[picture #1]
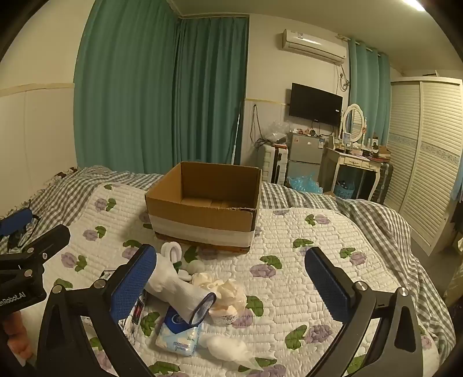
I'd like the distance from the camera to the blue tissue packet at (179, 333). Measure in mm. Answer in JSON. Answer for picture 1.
{"result_mm": 170}

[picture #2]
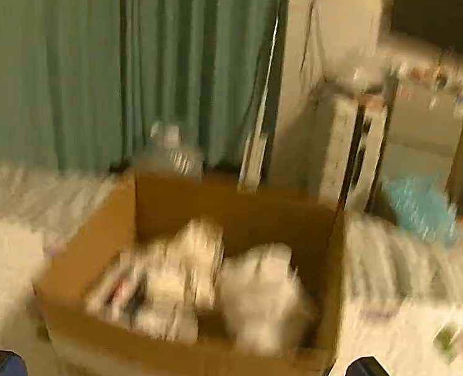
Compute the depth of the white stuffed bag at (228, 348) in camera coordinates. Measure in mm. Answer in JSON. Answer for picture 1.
{"result_mm": 154}

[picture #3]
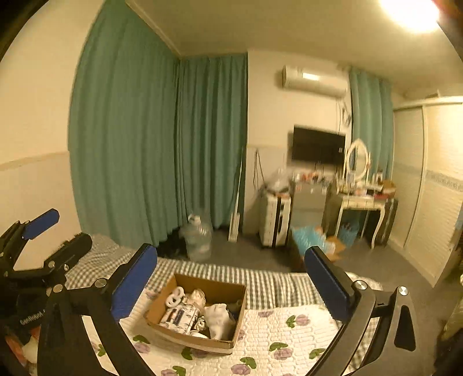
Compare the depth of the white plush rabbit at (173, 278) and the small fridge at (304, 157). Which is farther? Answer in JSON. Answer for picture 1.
{"result": "small fridge"}

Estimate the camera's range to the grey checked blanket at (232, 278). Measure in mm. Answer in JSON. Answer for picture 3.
{"result_mm": 579}

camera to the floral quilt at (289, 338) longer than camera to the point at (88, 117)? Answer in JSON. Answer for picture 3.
{"result": false}

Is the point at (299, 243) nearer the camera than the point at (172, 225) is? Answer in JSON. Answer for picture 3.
{"result": true}

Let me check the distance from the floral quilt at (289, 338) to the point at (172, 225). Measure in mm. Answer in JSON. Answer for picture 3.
{"result_mm": 1914}

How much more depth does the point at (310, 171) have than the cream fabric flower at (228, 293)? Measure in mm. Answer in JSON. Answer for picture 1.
{"result_mm": 1559}

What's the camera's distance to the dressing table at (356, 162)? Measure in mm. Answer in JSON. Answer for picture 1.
{"result_mm": 1631}

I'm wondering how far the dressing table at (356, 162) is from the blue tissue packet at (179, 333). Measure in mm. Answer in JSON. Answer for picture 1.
{"result_mm": 2141}

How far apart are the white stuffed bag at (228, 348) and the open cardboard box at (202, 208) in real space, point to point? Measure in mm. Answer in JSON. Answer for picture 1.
{"result_mm": 211}

